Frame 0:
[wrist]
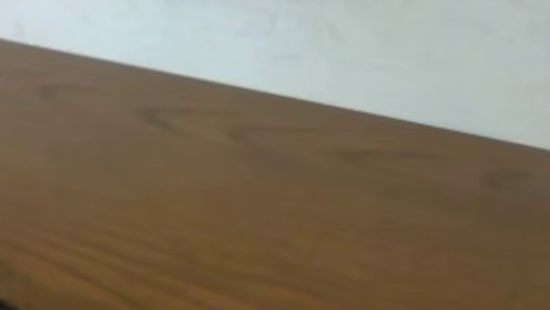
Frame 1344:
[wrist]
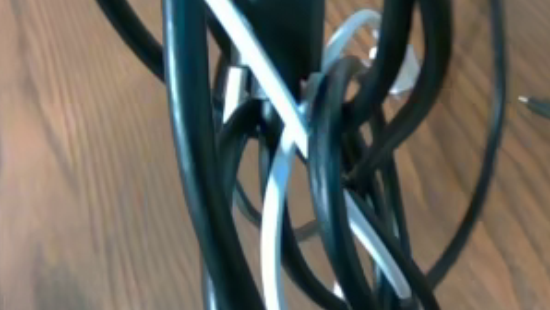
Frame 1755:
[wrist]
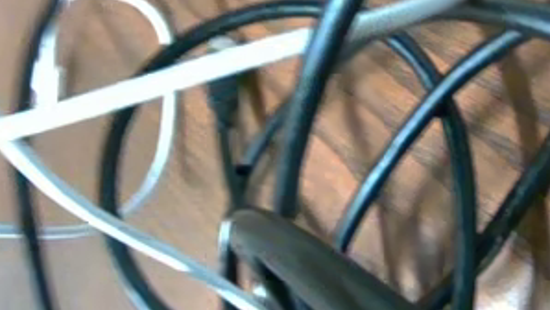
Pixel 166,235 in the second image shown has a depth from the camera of 36.9 cm.
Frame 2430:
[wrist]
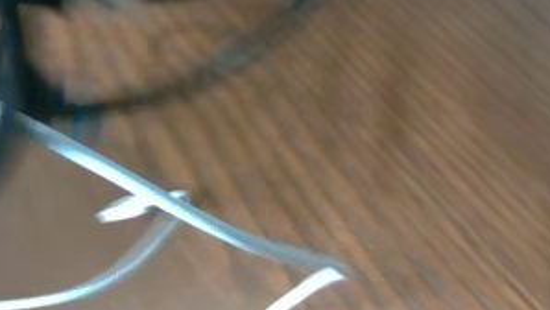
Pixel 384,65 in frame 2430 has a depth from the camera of 30.9 cm.
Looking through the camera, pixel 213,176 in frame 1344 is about 8.0 cm away.
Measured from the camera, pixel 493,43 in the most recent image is 29.6 cm away.
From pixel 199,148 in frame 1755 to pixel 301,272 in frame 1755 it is 14.2 cm.
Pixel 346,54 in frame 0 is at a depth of 61.6 cm.
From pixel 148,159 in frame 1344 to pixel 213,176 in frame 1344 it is 33.9 cm.
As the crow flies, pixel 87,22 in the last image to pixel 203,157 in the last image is 12.9 cm.
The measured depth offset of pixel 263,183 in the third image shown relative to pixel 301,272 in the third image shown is 10.8 cm.
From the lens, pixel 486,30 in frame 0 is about 55.3 cm away.
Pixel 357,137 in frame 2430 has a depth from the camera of 29.5 cm.
